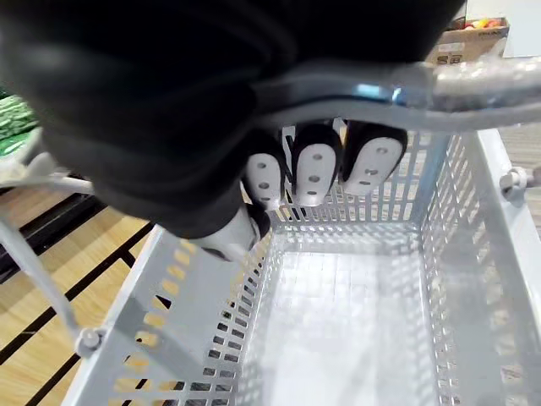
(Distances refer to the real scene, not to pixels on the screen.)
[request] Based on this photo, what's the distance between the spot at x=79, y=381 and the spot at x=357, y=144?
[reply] 18.7 centimetres
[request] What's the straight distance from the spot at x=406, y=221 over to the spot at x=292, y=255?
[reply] 16.6 centimetres
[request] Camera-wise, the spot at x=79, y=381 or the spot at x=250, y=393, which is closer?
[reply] the spot at x=79, y=381
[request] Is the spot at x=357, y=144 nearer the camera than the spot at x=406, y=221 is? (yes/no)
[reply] yes
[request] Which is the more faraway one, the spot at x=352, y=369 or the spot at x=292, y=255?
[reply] the spot at x=292, y=255
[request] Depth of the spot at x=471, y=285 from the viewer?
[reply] 15.6 centimetres
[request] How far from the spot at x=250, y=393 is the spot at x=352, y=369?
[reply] 12.0 centimetres
